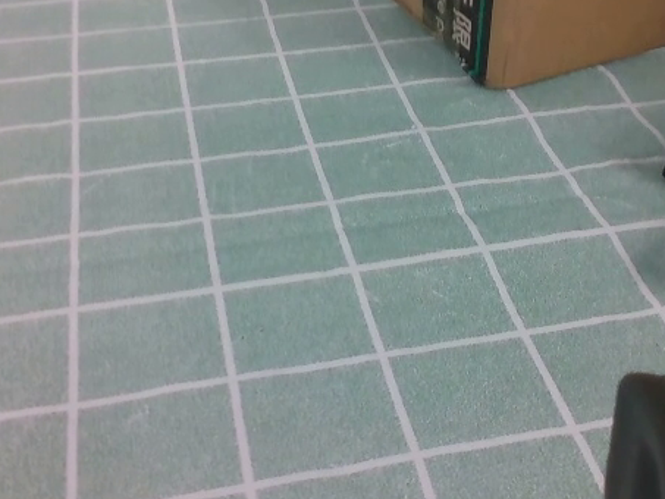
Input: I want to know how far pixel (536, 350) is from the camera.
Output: 28.7 centimetres
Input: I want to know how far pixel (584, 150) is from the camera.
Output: 37.0 centimetres
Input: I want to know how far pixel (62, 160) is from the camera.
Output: 36.5 centimetres
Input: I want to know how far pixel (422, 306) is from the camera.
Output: 30.2 centimetres
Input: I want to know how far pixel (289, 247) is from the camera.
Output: 32.5 centimetres
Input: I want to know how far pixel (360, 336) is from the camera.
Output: 29.2 centimetres
